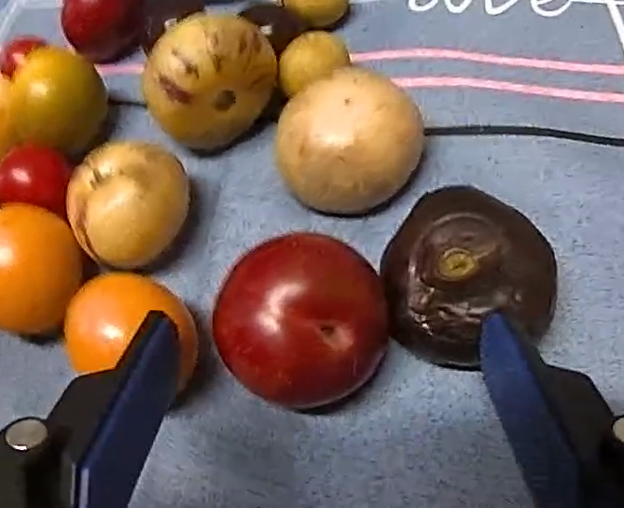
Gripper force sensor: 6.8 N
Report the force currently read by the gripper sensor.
The gripper force sensor reads 6.8 N.
Distance from camera to pixel (167, 388): does it exceed 8 in?
no
What is the distance between the camera and the dark mangosteen @ (467, 275)? Round it.
Its depth is about 5 in.
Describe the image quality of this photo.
The image is slightly soft and grainy, but the objects are still easy to make out.
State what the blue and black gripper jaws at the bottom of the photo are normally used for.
Grasping and holding objects
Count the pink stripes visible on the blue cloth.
Two stripes
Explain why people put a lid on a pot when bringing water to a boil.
A lid traps heat and steam, so the water boils faster.
